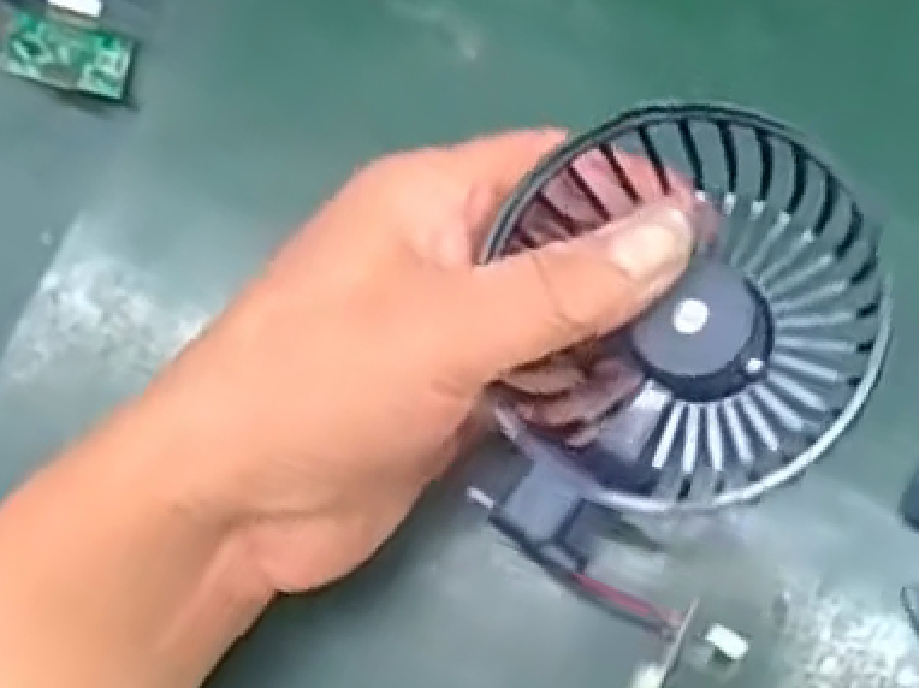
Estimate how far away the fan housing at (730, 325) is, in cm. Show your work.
Edges: (684, 101), (684, 514)
True span ≈ 9.3 cm
Apparent span = 514 − 101 = 413 px
Focal length ≈ 1360 px
Depth = focal length × true span / apparent span = 1360 × 9.3 / 413 = 30.6 cm
